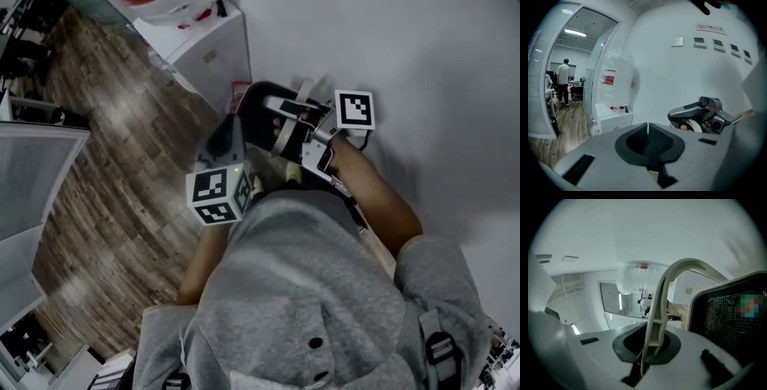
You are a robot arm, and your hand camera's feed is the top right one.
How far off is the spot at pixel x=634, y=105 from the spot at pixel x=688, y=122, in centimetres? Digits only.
44.4
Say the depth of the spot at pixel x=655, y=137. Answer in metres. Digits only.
0.084
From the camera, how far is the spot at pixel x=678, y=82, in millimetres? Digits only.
306
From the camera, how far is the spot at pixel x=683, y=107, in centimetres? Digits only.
12.7
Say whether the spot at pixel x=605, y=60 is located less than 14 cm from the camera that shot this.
no
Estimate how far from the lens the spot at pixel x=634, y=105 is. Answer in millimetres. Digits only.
501
